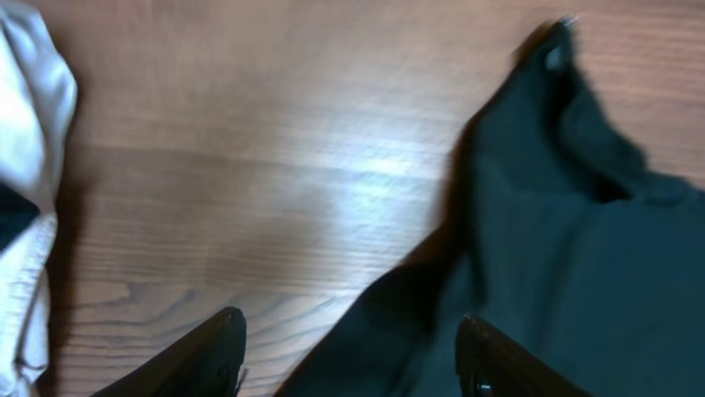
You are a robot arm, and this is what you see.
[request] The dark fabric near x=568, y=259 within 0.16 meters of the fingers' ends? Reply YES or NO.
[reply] NO.
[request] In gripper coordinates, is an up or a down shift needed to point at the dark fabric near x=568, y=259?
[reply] Down.
